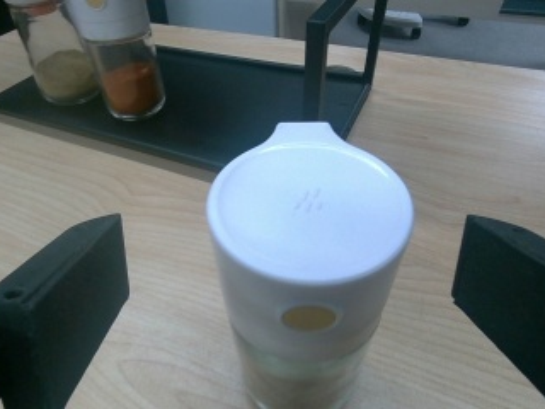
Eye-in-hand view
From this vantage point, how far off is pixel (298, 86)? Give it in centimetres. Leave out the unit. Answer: 41.6
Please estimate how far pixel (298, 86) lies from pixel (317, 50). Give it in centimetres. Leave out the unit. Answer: 23.2
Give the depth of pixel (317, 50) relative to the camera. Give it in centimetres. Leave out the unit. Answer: 19.0
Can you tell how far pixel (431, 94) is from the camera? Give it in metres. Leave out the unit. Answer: 0.408
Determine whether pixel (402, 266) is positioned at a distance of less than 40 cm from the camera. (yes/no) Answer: Yes
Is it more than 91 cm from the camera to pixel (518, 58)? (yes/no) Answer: Yes
